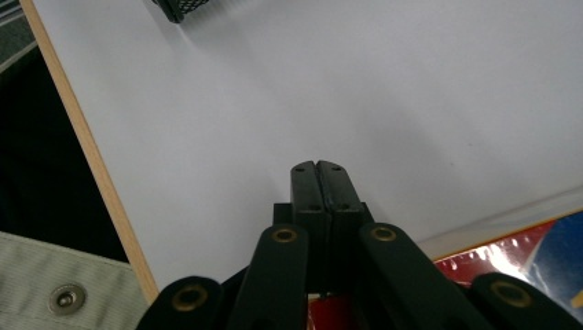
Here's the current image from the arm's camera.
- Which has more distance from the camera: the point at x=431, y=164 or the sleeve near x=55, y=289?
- The sleeve near x=55, y=289
